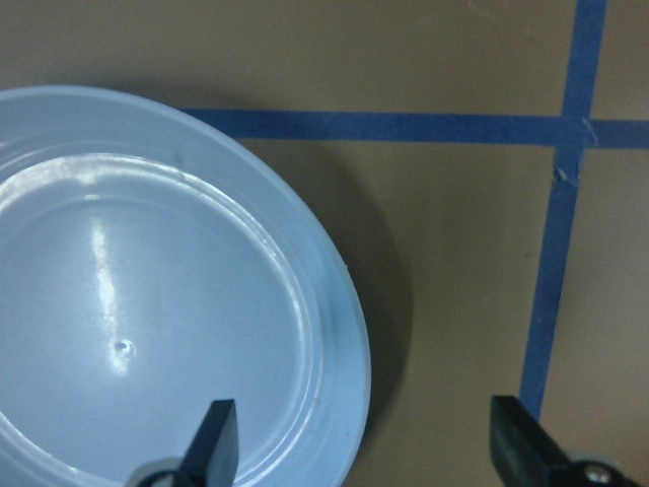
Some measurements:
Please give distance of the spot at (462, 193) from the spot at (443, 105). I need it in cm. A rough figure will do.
3 centimeters
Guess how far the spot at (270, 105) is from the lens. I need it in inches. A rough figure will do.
7 inches
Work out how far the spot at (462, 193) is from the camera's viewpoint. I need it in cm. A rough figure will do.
17 centimeters
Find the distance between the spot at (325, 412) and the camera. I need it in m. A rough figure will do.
0.19 meters
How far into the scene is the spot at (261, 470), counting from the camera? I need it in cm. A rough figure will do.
20 centimeters
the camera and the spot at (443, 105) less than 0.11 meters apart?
Nope
